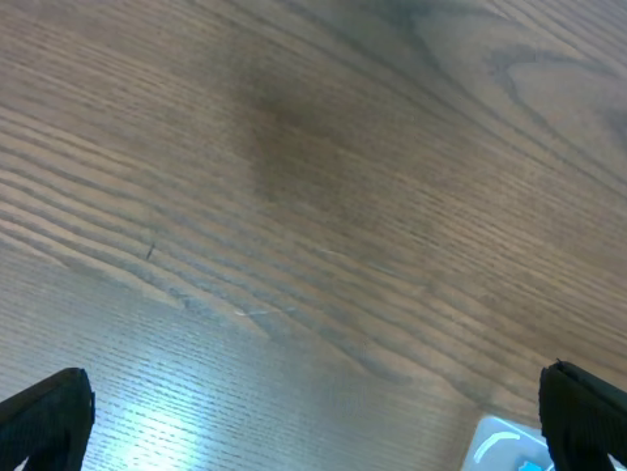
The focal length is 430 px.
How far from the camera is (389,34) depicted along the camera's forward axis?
0.313m

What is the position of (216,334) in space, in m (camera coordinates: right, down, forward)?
(-0.065, 0.066, 0.286)

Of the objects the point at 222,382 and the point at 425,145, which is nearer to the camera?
the point at 222,382

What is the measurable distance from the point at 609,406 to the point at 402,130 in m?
0.263

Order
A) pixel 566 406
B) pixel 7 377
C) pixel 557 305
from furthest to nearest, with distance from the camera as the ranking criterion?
pixel 557 305, pixel 7 377, pixel 566 406

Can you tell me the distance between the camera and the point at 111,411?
0.275m

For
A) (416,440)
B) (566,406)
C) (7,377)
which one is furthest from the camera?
(416,440)

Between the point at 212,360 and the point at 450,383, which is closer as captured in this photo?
the point at 212,360

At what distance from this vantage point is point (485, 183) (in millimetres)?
317

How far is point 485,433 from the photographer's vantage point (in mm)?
307

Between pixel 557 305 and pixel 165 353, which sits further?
pixel 557 305

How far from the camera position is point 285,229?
11.62 inches

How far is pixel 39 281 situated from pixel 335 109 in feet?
0.739

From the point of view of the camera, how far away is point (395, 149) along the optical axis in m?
0.309

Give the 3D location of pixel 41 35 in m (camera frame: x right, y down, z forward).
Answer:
(-0.176, -0.129, 0.279)

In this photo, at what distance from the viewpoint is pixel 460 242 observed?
0.312 m

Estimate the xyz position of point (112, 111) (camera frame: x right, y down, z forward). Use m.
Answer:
(-0.132, -0.081, 0.283)

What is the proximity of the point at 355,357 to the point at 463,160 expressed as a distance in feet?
0.545

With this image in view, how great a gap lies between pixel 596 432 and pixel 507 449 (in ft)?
0.923

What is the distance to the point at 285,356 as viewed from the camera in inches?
11.46

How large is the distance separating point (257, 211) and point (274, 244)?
0.083ft

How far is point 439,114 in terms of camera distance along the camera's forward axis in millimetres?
315

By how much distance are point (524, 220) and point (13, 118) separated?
0.362 metres
